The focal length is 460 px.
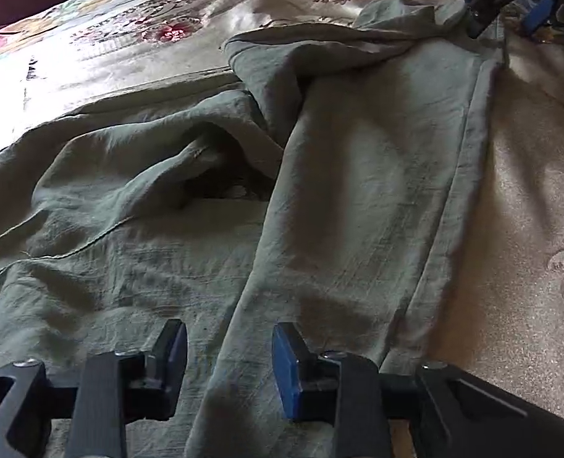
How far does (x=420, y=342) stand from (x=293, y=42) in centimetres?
27.0

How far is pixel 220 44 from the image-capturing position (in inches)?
18.84

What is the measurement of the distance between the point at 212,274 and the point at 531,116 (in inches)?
8.87

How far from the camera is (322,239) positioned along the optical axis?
0.22 meters

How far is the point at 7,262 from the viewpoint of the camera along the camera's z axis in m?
0.24

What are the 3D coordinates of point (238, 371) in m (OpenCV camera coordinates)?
(-0.015, 0.052, 0.163)

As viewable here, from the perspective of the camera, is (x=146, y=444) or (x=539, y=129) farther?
(x=539, y=129)

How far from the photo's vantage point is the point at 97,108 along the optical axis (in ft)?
1.17

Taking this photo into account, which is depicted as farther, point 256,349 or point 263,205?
point 263,205

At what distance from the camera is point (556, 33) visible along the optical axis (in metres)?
0.36

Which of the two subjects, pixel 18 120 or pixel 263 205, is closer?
pixel 263 205

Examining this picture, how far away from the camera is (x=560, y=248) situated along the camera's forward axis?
0.19 meters

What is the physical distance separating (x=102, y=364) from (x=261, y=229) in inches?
5.54

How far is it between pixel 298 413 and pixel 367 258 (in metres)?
0.12

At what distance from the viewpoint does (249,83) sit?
307 mm

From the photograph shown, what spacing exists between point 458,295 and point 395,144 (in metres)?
0.12

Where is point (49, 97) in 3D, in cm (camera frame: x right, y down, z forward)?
(-25.4, -14.6, 44.8)

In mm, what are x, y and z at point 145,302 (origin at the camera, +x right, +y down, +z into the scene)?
(-61, 33, 200)

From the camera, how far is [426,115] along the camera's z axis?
11.29 inches

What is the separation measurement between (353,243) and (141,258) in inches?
4.10

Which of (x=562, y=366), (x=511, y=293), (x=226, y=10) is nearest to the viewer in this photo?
(x=562, y=366)

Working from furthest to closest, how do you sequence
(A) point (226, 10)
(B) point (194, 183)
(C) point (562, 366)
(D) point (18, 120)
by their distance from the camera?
(A) point (226, 10)
(D) point (18, 120)
(B) point (194, 183)
(C) point (562, 366)

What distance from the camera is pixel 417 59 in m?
0.35
